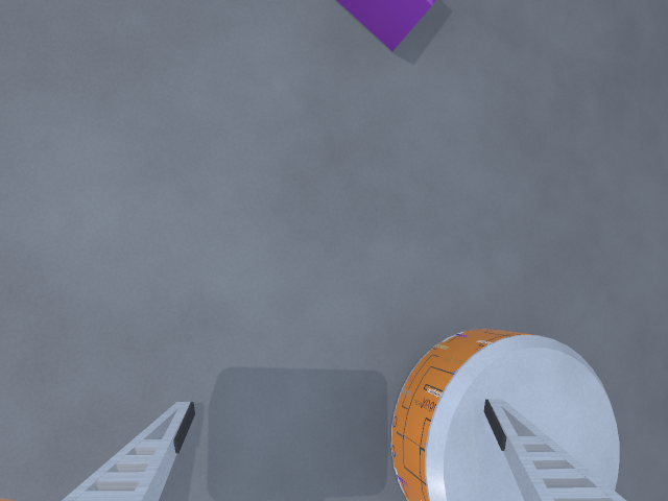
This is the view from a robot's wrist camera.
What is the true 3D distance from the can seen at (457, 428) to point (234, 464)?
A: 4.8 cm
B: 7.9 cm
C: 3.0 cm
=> B: 7.9 cm
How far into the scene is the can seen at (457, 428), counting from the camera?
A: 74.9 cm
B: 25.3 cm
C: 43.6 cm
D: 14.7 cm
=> D: 14.7 cm
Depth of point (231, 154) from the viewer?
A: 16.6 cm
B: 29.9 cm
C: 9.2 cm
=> A: 16.6 cm
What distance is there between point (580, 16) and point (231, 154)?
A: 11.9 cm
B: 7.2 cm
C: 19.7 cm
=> C: 19.7 cm
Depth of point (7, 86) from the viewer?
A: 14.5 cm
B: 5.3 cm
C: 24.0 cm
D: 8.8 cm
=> A: 14.5 cm
